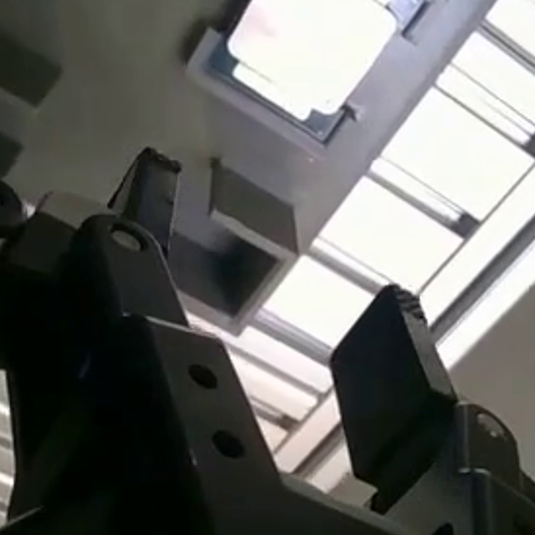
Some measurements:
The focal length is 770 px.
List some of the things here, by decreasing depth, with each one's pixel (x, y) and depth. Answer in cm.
1. square white light: [262, 385]; 33.5 cm
2. square white light: [258, 344]; 32.4 cm
3. square white light: [315, 299]; 31.4 cm
4. square white light: [381, 231]; 29.7 cm
5. square white light: [442, 143]; 27.8 cm

